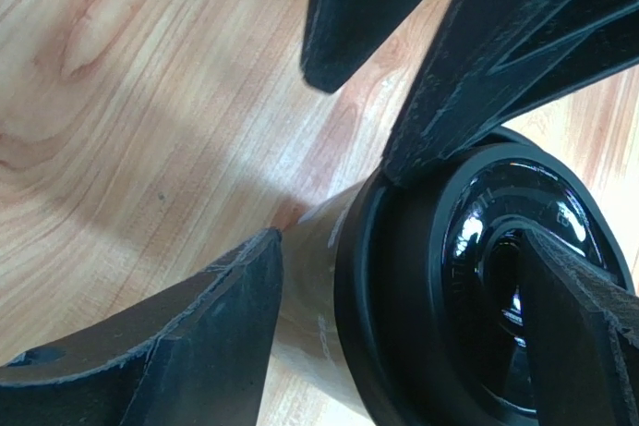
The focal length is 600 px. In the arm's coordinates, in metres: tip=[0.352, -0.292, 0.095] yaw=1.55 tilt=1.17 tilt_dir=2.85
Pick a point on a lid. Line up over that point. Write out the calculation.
Lid: at (440, 294)
Going straight down, the gripper lands at: (397, 250)
Offset right in the picture ~ -0.003 m
Offset up in the picture ~ -0.011 m
Picture right, in the arm's axes = (cos(yaw), sin(yaw)) = (cos(1.55), sin(1.55)) = (0.021, 1.000)
Picture up, in the arm's axes = (-sin(yaw), cos(yaw)) = (-1.000, 0.021)
Move = offset right * picture right + offset up * picture up = -0.003 * (0.021, 1.000) + (-0.011) * (-1.000, 0.021) = (0.011, -0.003) m
Goal = tip + move = (0.352, -0.292) + (0.011, -0.003) = (0.363, -0.295) m
Length of the move = sqrt(0.011**2 + (-0.003)**2) = 0.011 m
Lined up to begin with (within 0.02 m)? 0.011 < 0.02, so yes
